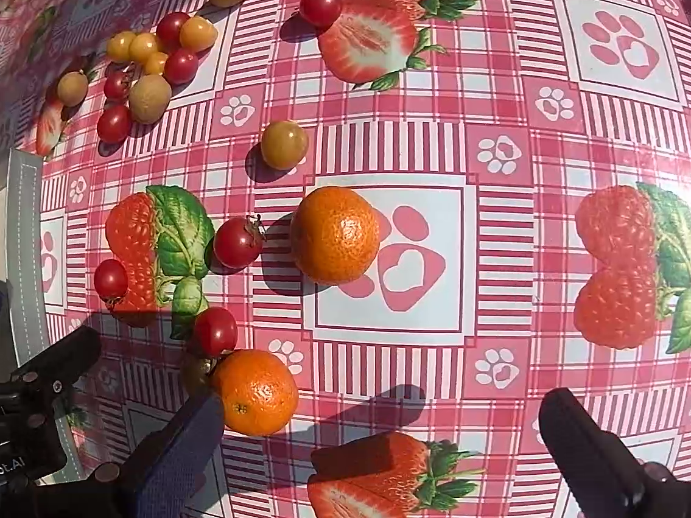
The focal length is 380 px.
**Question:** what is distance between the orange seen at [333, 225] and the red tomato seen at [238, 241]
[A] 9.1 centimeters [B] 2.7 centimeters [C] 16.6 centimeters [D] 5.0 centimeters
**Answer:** [D]

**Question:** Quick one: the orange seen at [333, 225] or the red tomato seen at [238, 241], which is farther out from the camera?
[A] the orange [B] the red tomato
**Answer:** [B]

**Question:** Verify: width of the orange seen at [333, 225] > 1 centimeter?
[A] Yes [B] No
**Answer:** [A]

